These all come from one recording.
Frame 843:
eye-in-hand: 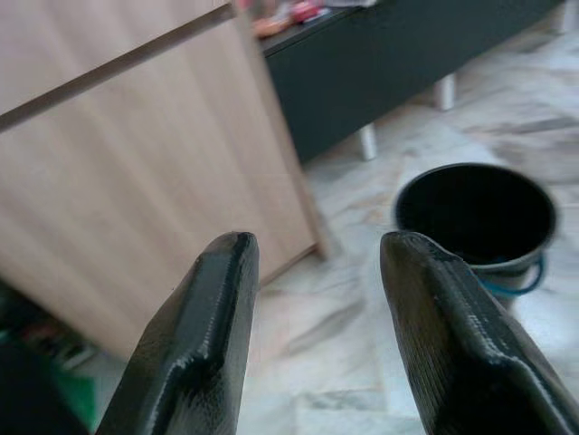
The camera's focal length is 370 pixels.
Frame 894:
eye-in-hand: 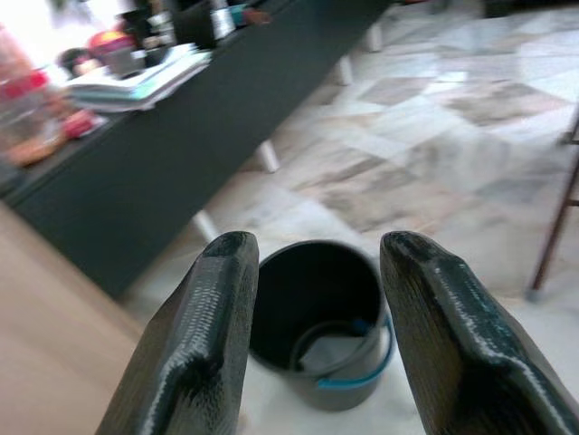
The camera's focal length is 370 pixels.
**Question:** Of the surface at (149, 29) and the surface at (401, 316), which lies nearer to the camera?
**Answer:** The surface at (401, 316)

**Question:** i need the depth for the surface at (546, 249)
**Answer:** About 815 mm

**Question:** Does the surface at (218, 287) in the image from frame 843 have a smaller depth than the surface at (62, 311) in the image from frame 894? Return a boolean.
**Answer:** True

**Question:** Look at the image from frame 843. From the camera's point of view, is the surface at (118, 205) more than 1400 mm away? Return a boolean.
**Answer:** False

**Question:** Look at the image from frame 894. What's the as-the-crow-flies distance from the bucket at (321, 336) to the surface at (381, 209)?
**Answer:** About 465 mm

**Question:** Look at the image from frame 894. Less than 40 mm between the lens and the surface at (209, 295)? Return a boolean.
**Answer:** False

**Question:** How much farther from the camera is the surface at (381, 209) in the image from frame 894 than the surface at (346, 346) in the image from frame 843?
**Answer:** 285 mm

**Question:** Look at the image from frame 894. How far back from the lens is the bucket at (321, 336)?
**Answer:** About 895 mm

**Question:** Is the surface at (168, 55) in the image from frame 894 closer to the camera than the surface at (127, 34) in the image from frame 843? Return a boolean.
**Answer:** False

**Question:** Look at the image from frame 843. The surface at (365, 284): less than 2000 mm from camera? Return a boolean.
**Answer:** True

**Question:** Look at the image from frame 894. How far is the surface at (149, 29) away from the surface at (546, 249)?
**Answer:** About 1047 mm

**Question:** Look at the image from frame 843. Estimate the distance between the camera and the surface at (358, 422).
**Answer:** About 770 mm

